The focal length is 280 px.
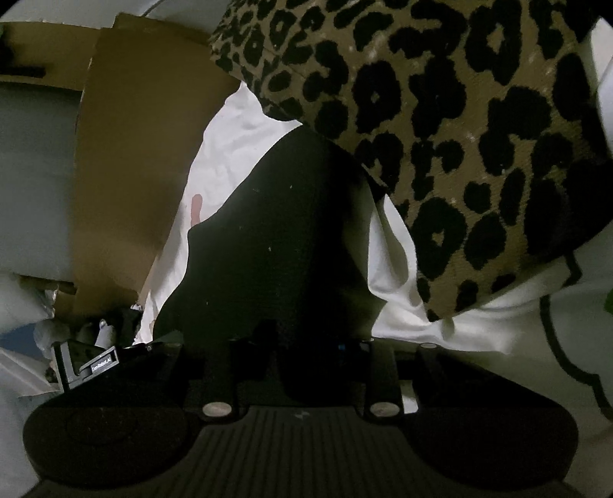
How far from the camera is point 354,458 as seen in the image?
42 mm

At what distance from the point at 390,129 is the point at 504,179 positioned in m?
0.050

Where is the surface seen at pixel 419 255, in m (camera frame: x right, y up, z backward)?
(0.046, 0.001, -0.108)

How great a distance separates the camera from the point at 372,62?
0.288 ft

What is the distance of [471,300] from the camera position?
0.086 metres

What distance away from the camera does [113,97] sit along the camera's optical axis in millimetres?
263

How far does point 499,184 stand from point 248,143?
0.770 ft

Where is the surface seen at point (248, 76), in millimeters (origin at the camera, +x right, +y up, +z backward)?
(-35, 117, -155)

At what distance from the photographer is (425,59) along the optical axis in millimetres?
77

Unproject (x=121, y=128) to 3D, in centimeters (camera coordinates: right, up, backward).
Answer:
(-25.3, 18.2, -31.0)

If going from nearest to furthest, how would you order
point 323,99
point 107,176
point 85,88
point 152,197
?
point 323,99, point 85,88, point 107,176, point 152,197

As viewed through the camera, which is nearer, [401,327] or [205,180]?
[401,327]

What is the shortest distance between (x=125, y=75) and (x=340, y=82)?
1.027ft

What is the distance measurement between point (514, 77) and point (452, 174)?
0.045 m

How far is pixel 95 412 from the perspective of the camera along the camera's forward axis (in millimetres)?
45

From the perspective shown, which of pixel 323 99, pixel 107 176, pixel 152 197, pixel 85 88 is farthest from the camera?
pixel 152 197

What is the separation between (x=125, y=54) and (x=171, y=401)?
36.4 centimetres

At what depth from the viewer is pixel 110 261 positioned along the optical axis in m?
0.599

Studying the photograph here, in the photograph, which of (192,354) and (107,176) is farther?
(107,176)

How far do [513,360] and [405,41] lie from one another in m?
0.123

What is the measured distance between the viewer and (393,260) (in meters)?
0.131

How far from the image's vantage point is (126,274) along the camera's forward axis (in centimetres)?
67.1

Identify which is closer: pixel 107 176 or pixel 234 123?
pixel 234 123
